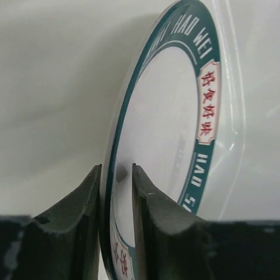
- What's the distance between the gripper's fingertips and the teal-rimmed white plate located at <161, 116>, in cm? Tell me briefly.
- Looks like 5.8 cm.
